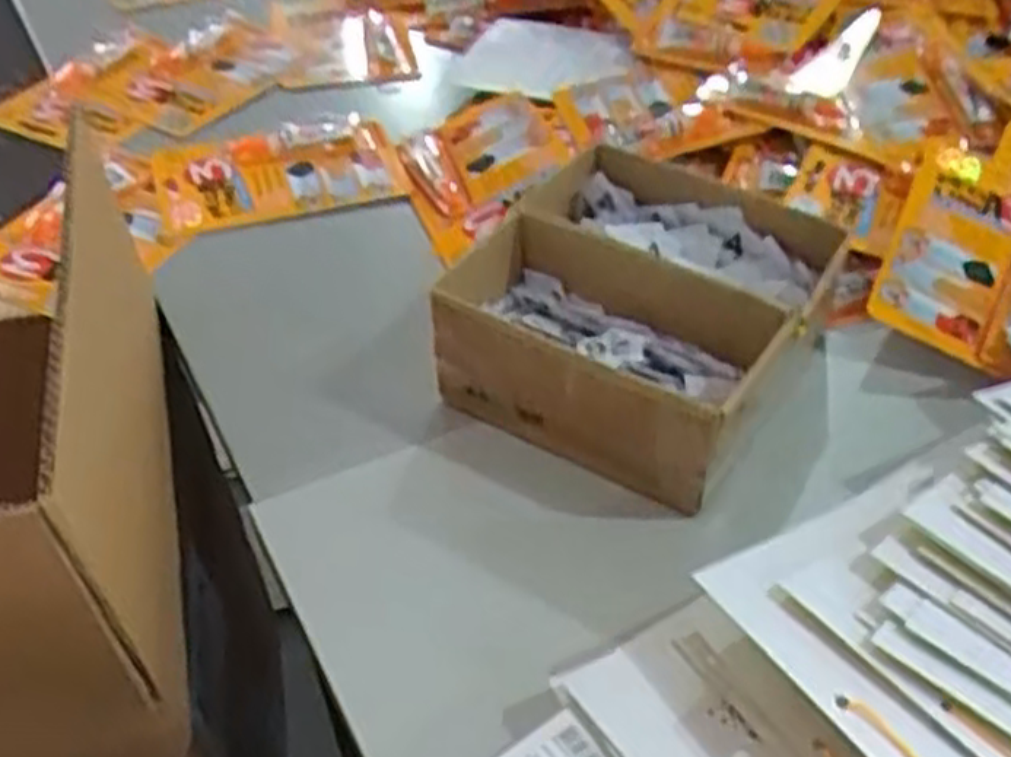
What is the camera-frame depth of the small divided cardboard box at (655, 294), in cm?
56.5
